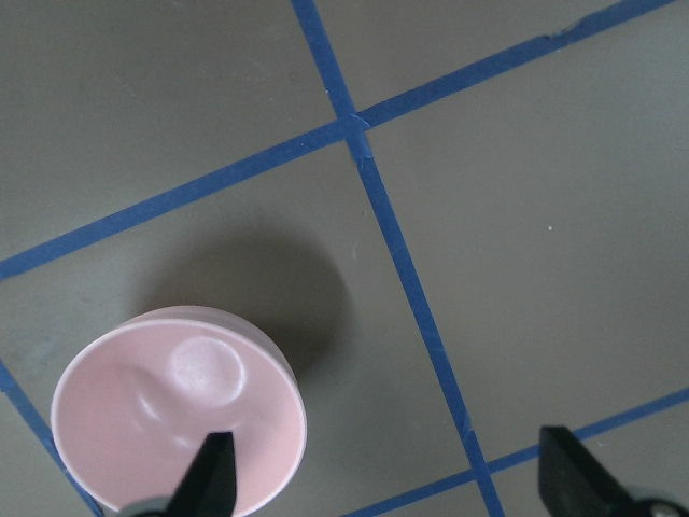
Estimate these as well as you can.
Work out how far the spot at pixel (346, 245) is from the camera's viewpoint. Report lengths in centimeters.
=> ~26.6 centimeters
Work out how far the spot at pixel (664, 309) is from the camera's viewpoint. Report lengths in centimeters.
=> ~29.1 centimeters
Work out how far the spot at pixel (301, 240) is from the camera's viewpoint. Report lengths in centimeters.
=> ~26.4 centimeters
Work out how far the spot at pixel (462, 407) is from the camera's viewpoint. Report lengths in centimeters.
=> ~30.4 centimeters
